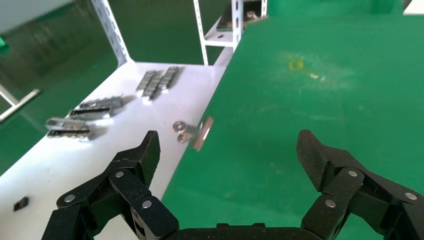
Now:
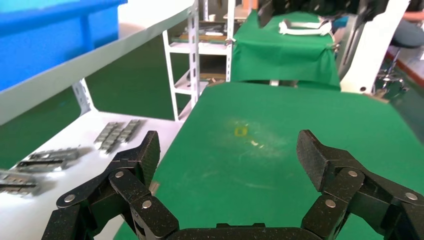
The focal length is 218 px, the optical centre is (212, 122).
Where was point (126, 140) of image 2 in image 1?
[167, 86]
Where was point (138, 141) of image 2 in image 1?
[180, 87]
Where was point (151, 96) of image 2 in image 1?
[180, 53]
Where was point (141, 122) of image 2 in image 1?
[179, 69]
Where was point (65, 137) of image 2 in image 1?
[107, 87]
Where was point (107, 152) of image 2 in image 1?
[150, 99]
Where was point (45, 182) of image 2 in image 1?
[97, 128]
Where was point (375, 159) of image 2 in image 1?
out of view
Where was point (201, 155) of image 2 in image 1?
[255, 90]
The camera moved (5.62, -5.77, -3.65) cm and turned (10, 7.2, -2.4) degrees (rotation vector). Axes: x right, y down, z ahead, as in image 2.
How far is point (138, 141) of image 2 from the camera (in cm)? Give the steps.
Match in image 1: (180, 87)
Lens distortion: small
Without the rotation = (180, 87) rotated by (-10, -7.2, 2.4) degrees = (153, 123)
Parallax in y = 123 - 141 = -18 px
Pixels from centre = 123 - 122 = 1 px
Depth = (focal length * move down - pixels from centre * move ahead) / parallax = (218 * (-5.77) - 1 * (-3.65)) / (-18) = (-1257.86 - (-3.65)) / (-18) = -1254.21 / (-18) = 69.7 cm
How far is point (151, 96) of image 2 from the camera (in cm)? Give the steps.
Match in image 1: (180, 53)
Lens distortion: small
Without the rotation = (180, 53) rotated by (-10, -7.2, 2.4) degrees = (155, 90)
Parallax in y = 90 - 96 = -6 px, too small to triangulate
Depth by eye ≈ 229.0 cm
